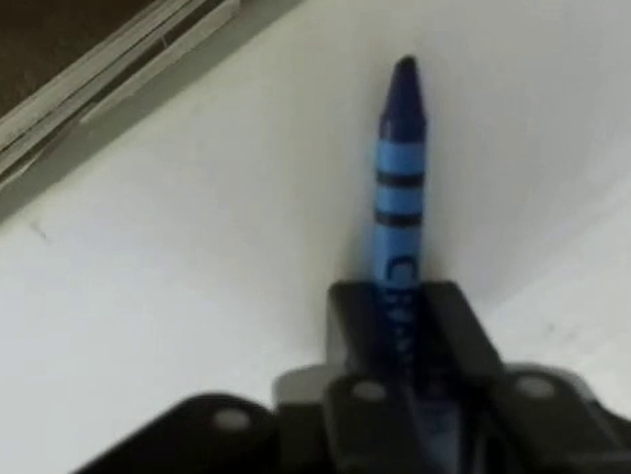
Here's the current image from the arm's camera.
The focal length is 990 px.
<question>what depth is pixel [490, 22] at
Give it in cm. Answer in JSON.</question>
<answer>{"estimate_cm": 16.6}</answer>
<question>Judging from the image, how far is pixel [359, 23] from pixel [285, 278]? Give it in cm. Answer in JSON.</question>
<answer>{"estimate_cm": 4.6}</answer>
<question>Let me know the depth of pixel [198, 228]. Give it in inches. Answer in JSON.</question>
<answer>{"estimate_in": 6.8}</answer>
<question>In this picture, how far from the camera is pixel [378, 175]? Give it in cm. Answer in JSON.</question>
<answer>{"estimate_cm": 16.6}</answer>
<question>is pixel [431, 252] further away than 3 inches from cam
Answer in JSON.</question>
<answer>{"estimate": true}</answer>
